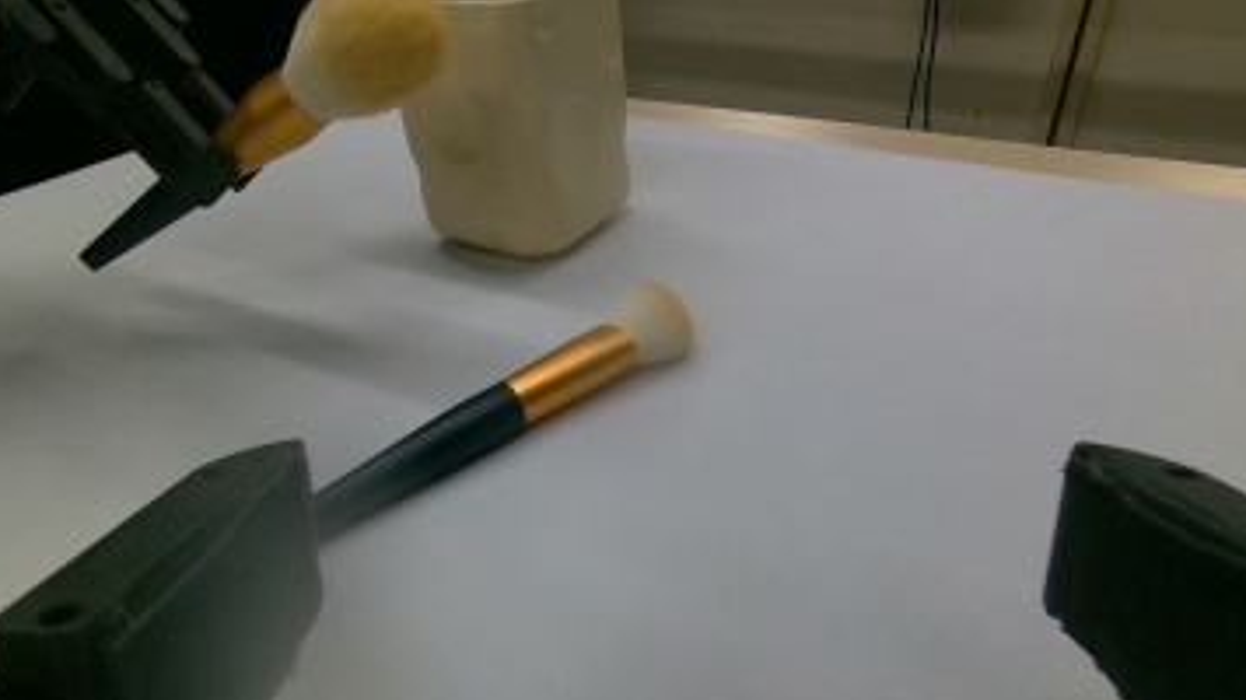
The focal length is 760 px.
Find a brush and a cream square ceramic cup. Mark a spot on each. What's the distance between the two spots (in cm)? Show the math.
Brush: pixel (645, 337), depth ≈ 26.2 cm
Cream square ceramic cup: pixel (516, 120), depth ≈ 30.1 cm
Difference across the image ≈ 10.3 cm
Depth difference = 30.1 - 26.2 = 3.9 cm
Distance = √(difference across the image² + depth difference²) = √(10.3² + 3.9²) = 11.0 cm
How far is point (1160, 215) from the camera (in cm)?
32.7
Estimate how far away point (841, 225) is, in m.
0.346
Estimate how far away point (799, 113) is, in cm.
149.1
